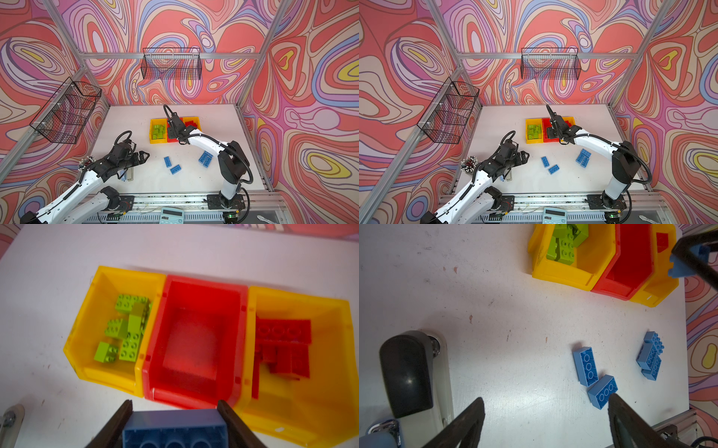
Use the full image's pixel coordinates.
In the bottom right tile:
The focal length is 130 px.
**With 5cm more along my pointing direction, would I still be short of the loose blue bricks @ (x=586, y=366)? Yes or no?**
yes

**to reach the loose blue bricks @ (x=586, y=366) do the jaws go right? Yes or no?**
yes

